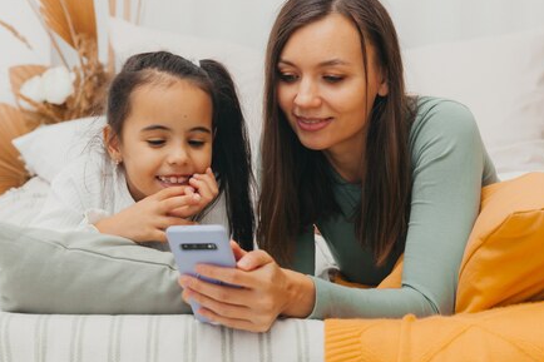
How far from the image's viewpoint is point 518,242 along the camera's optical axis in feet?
3.38

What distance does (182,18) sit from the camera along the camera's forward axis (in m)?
2.76

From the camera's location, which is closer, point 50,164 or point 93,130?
point 93,130

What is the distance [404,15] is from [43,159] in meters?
1.33

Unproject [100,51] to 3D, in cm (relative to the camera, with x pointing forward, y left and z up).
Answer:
(281, 61, 46)

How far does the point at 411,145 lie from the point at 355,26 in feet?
0.74

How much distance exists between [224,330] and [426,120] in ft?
1.86

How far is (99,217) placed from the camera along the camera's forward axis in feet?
4.42

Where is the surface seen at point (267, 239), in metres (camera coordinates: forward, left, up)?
(1.43, 0.01, -0.11)

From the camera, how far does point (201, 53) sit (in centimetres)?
234

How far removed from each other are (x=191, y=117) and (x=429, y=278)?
1.64 feet

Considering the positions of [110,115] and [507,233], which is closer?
[507,233]

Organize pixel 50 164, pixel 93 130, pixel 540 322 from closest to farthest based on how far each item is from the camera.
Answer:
1. pixel 540 322
2. pixel 93 130
3. pixel 50 164

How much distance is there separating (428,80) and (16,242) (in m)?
1.57

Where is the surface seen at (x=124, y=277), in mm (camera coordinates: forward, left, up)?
(1043, 197, -129)

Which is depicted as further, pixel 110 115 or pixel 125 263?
pixel 110 115

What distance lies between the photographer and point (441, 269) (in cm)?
116

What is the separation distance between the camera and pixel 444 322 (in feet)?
3.24

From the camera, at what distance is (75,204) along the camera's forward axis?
138cm

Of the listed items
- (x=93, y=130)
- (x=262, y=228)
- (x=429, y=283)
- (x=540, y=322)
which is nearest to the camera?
(x=540, y=322)

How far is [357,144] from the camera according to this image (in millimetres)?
1390

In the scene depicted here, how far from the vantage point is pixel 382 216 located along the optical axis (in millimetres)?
1332

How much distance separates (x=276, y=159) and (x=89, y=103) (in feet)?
4.03
